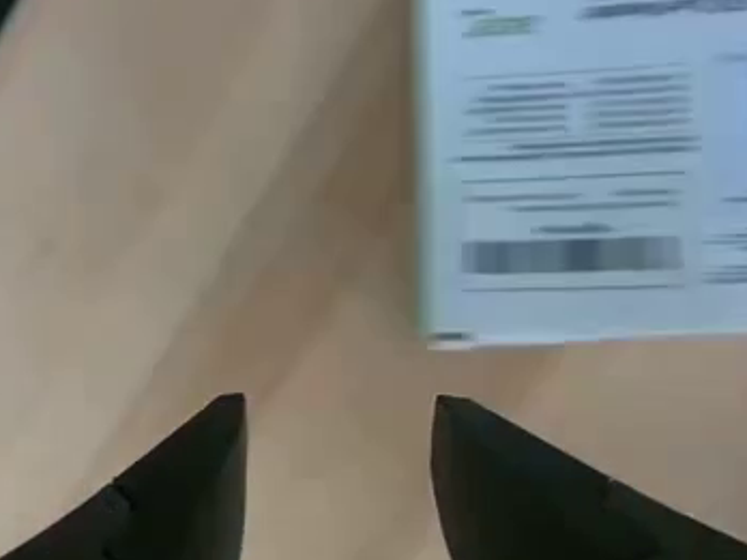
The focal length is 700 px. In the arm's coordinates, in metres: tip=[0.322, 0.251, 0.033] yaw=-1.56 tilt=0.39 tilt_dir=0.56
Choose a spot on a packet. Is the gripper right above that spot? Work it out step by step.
Packet: pixel (677, 134)
Where the gripper would land: (376, 402)
Error right in the picture ≈ 0.052 m
Error up in the picture ≈ 0.049 m
Picture right, in the arm's axes = (cos(yaw), sin(yaw)) = (cos(-1.56), sin(-1.56)) = (0.011, -1.000)
Picture up, in the arm's axes = (-sin(yaw), cos(yaw)) = (1.000, 0.011)
Move = error right · picture right + error up · picture up = 0.052 · (0.011, -1.000) + 0.049 · (1.000, 0.011) = (0.050, -0.051) m
Goal = tip + move = (0.322, 0.251) + (0.050, -0.051) = (0.372, 0.200) m
Length of the move = √(0.050² + (-0.051)²) = 0.071 m
Lined up (within 0.02 m)? 0.071 ≥ 0.02, so no
